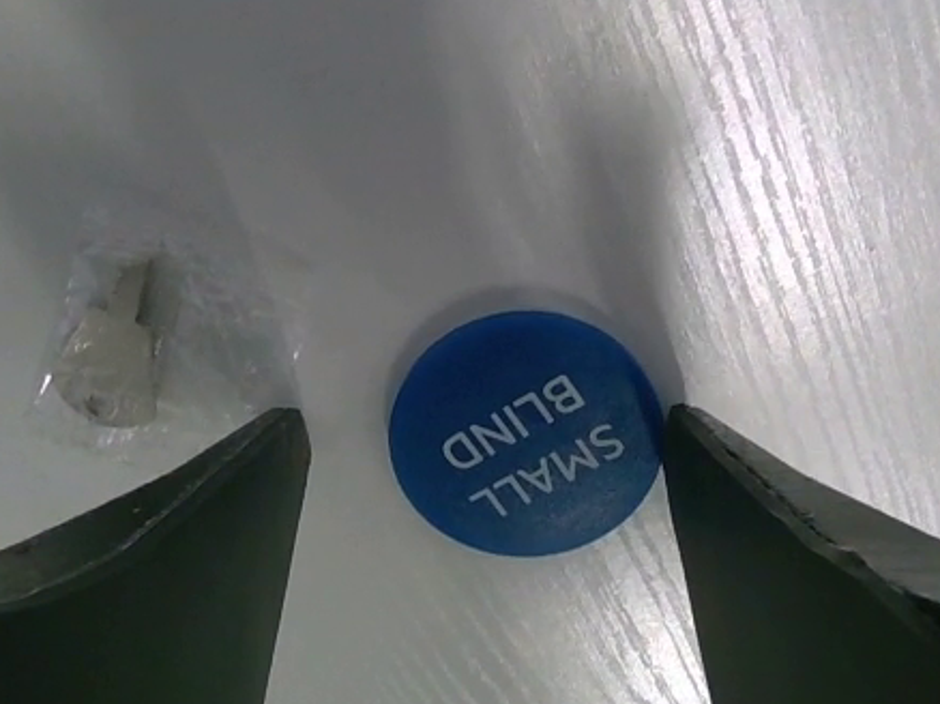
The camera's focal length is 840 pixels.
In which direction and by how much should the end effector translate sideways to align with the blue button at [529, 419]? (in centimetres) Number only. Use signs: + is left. -0.8
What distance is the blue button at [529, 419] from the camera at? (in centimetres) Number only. 14.5
